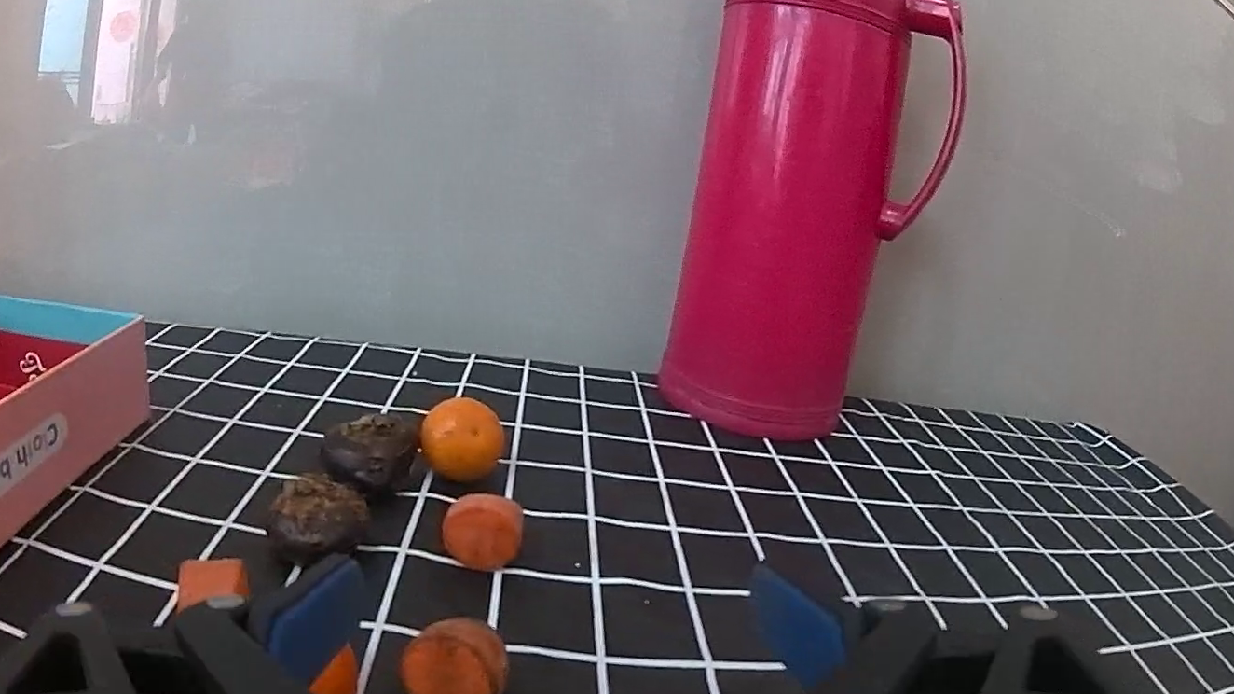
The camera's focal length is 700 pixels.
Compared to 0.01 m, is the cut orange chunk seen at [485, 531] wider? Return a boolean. true
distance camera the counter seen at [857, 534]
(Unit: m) around 0.329 m
